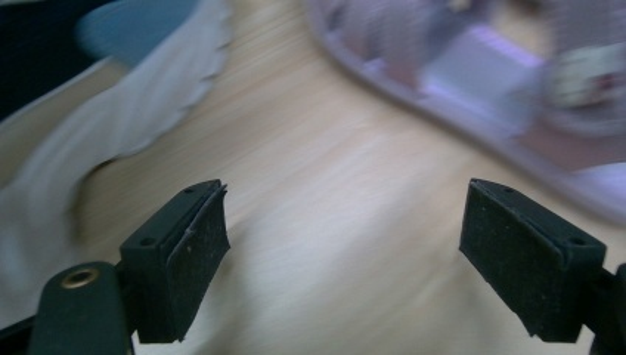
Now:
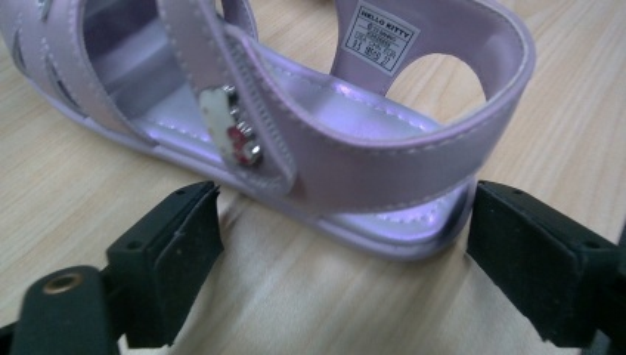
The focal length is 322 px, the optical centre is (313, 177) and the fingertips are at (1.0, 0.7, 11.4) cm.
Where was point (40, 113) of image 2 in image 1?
[308, 61]
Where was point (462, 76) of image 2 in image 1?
out of view
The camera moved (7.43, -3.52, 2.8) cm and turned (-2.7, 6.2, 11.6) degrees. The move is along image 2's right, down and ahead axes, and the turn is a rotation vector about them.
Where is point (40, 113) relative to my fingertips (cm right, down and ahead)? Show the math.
Match in image 1: (308, 61)
Lens distortion: small
Without the rotation = (308, 61) rotated by (2.7, -6.2, -11.6) degrees = (247, 49)
Shift in x = 247 - 40 = 207 px
Pixels from centre = 247 - 313 = -66 px
Depth = (focal length * move right - pixels from centre * move ahead) / shift = (322 * 7.43 - (-66) * 2.8) / 207 = (2392.46 - (-184.8)) / 207 = 2577.26 / 207 = 12.5 cm
Right of the camera = (x - centre x) * depth / focal length = (40 - 313) * 12.5 / 322 = -10.6 cm
Down from the camera = (y - centre y) * depth / focal length = (113 - 177) * 12.5 / 322 = -2.5 cm
Offset = (right, down, depth) - fingertips = (-10.6, -2.5, 12.5) - (1.0, 0.7, 11.4) = (-11.6, -3.2, 1.1) cm
Between the fingers? no
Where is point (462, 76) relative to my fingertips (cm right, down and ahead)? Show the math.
Match in image 1: out of view, so can't triangulate
Depth ≈ 14.0 cm
Right of the camera ≈ 6.6 cm
Down from the camera ≈ -4.5 cm
Offset = (right, down, depth) - fingertips = (6.6, -4.5, 14.0) - (1.0, 0.7, 11.4) = (5.6, -5.2, 2.6) cm
Between the fingers? no
